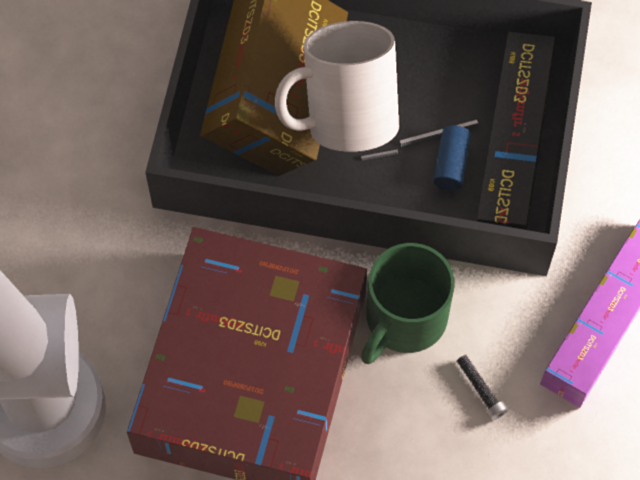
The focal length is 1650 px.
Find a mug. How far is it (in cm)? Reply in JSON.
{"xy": [408, 295], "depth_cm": 153.5}
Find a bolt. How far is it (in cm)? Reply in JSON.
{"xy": [482, 388], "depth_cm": 148.7}
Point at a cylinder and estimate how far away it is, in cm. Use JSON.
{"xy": [452, 158], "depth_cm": 156.4}
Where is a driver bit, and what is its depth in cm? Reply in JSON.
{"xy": [434, 134], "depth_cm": 160.0}
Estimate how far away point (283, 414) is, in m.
1.42
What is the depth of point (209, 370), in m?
1.44
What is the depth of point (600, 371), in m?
1.47
